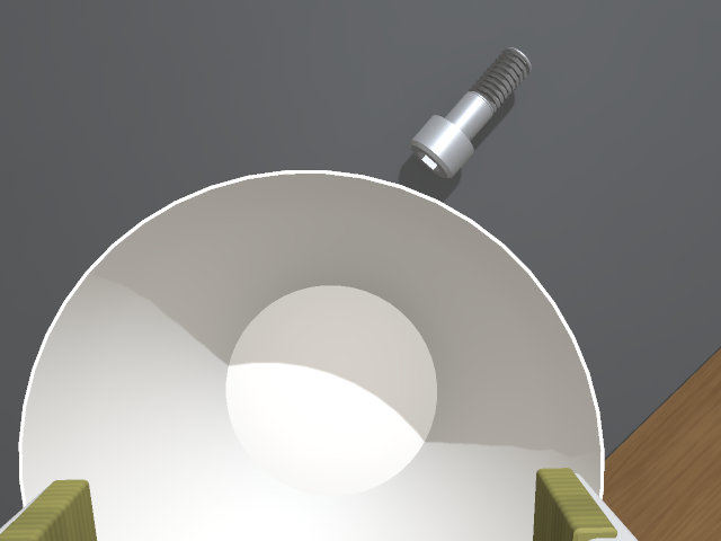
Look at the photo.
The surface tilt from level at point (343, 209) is 67°.
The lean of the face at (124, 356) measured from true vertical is 25°.
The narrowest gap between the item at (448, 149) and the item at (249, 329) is 4.9 cm.
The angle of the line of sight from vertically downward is 2°.
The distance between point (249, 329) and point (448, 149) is 12.2 cm.
